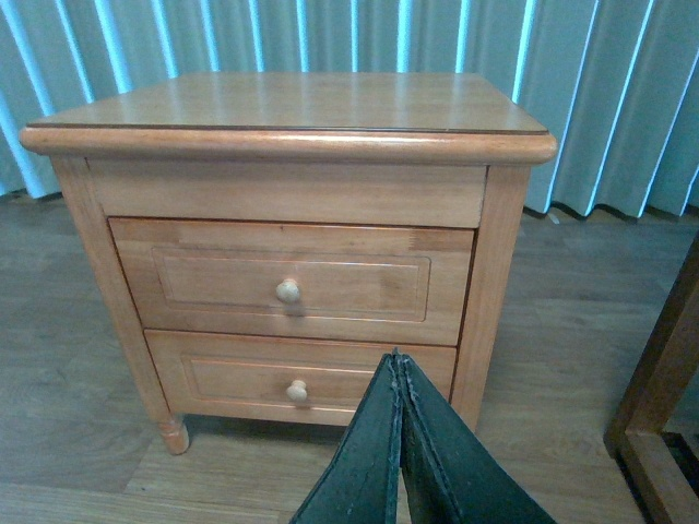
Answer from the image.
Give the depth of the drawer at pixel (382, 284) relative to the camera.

~45.4 cm.

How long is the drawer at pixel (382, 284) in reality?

~36.9 cm.

